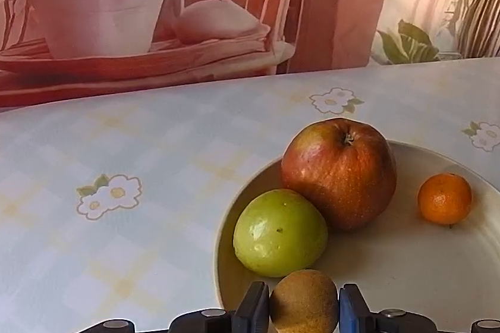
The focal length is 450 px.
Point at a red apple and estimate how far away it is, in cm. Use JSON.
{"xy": [340, 165], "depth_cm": 23.6}
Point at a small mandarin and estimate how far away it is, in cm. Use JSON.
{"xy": [443, 194], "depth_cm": 26.4}
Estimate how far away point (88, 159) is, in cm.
29.5
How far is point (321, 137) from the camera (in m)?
0.240
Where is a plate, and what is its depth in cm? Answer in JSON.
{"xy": [486, 267], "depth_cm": 26.3}
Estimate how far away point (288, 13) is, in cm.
47.1
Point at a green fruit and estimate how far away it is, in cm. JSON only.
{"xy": [278, 232], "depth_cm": 21.8}
